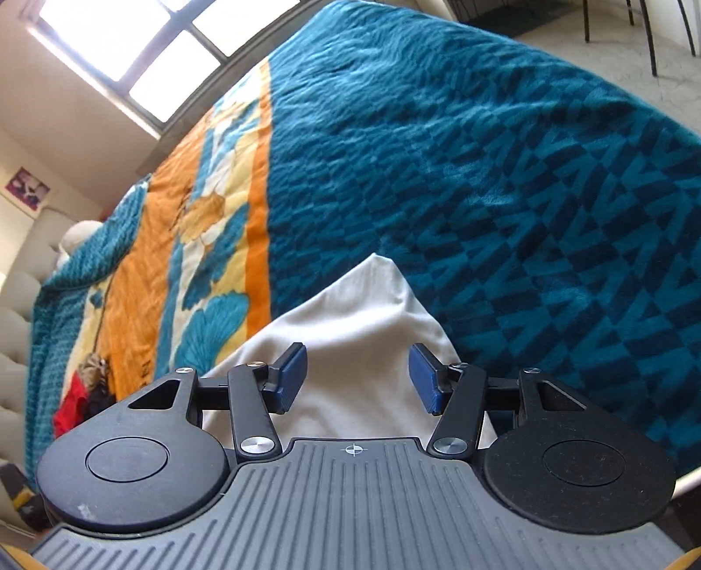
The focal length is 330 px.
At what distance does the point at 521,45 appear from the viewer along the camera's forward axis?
27.6 centimetres

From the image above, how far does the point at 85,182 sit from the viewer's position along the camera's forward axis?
1.738 metres

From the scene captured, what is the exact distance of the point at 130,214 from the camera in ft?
3.879

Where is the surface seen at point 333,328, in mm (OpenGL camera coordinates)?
(-20, -42, -261)

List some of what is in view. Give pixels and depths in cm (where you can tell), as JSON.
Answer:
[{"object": "tufted headboard", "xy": [17, 298]}, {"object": "plush blanket", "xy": [503, 184], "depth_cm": 24.3}]

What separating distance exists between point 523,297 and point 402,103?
0.312 metres

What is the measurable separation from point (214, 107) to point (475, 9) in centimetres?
160.6

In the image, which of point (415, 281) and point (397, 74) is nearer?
point (415, 281)

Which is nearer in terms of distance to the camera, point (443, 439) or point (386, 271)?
point (443, 439)

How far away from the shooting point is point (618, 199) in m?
0.159

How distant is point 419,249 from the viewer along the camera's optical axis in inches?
10.71

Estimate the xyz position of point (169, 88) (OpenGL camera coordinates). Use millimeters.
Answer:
(-1247, 1236, -1630)

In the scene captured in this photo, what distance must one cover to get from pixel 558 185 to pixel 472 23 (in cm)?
204.1

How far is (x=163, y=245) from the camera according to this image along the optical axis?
0.728m

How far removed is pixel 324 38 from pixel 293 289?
3.079 ft

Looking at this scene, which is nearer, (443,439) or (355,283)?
(443,439)

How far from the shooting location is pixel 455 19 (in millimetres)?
1326

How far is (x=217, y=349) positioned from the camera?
1.230ft
